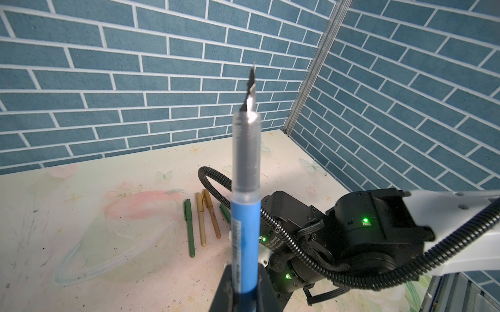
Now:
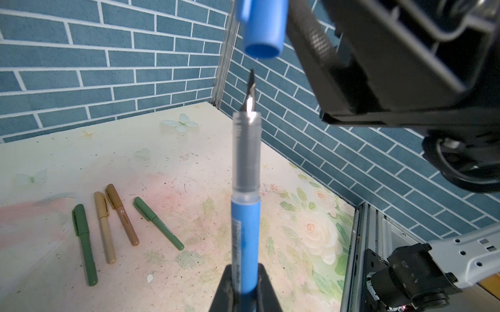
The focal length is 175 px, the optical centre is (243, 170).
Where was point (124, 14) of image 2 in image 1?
[235, 69]
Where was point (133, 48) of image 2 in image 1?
[235, 91]
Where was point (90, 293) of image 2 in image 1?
[190, 262]
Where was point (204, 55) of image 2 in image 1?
[285, 92]
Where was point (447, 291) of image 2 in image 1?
out of view
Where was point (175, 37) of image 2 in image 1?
[265, 81]
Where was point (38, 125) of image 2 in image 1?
[170, 140]
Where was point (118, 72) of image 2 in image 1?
[221, 107]
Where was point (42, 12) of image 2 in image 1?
[193, 74]
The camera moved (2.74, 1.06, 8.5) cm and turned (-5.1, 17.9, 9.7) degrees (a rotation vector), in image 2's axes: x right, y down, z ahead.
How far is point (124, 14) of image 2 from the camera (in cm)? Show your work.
Match in image 1: (235, 69)
Lens distortion: small, but non-square pixels can throw off triangulation
Depth ≈ 39.5 cm
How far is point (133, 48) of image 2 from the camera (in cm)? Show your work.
Match in image 1: (235, 91)
Lens distortion: small, but non-square pixels can throw off triangulation
Depth ≈ 44.7 cm
